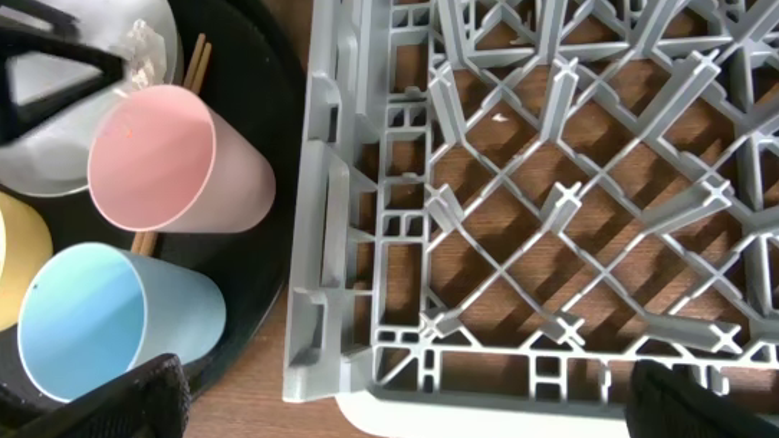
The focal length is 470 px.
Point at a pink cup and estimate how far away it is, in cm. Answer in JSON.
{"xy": [180, 174], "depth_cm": 27.8}
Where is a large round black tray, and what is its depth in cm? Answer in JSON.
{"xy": [256, 81], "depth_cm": 33.8}
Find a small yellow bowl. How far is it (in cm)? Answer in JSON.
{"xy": [23, 231], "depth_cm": 32.5}
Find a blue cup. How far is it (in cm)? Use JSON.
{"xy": [118, 308], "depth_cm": 28.1}
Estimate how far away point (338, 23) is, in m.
0.230
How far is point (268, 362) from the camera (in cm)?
29.9
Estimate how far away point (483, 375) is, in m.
0.270
